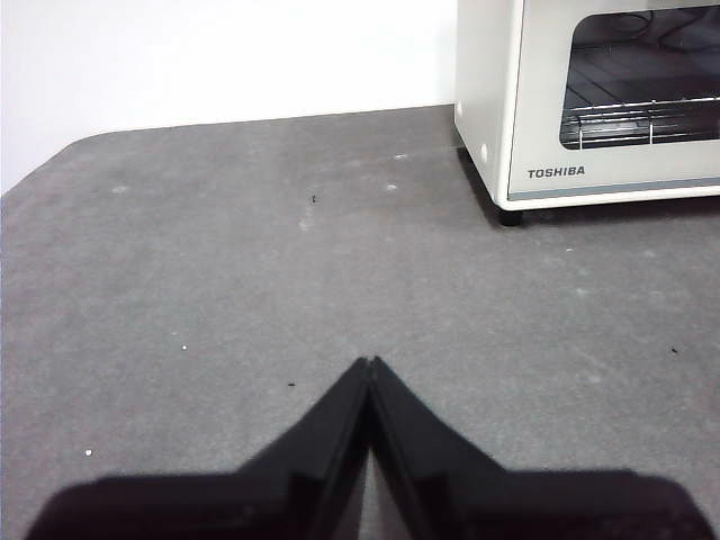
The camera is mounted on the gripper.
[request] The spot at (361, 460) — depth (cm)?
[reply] around 10.8 cm
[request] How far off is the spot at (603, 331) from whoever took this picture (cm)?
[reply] around 30.4 cm
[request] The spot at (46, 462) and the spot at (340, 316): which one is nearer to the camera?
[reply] the spot at (46, 462)
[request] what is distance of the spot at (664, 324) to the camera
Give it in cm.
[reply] around 30.6 cm
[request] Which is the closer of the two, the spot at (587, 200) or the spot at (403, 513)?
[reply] the spot at (403, 513)
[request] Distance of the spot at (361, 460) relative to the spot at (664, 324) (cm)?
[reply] around 26.7 cm
